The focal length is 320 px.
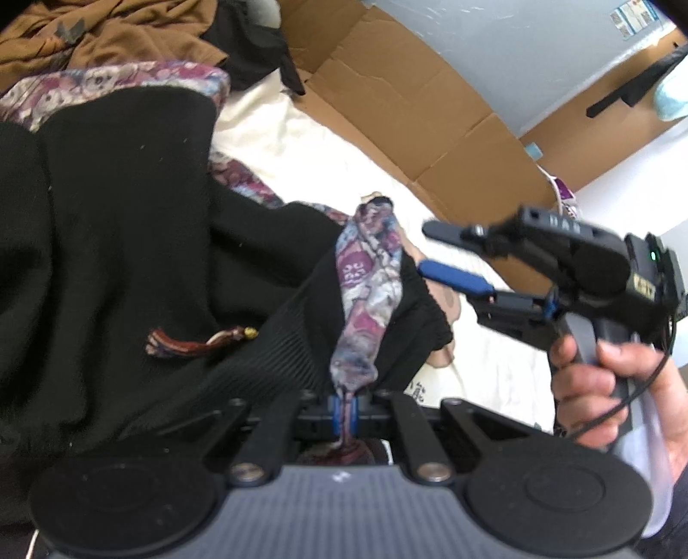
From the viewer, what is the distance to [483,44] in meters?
0.388

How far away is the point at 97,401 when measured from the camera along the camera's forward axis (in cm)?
13.2

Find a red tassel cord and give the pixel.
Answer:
(193,344)

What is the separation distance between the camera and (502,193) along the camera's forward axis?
524 millimetres

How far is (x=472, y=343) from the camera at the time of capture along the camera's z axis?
1.355ft

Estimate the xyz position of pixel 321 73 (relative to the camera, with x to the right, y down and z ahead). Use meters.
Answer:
(-0.039, -0.429, 0.491)

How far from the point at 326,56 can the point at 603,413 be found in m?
0.652

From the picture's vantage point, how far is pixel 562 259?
0.167 metres

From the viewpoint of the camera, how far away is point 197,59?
219 mm

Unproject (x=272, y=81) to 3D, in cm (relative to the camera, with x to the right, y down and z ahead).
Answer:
(-9.1, -28.7, 33.7)

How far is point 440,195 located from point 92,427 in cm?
61.7

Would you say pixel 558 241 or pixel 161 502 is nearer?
pixel 161 502

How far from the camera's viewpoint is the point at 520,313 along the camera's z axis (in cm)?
21.6

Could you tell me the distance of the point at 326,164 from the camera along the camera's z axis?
0.370 m

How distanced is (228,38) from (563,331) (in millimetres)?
424

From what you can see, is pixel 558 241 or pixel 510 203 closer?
pixel 558 241

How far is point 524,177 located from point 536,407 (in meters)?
0.418

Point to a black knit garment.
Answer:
(120, 206)

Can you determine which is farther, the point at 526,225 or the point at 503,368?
the point at 503,368
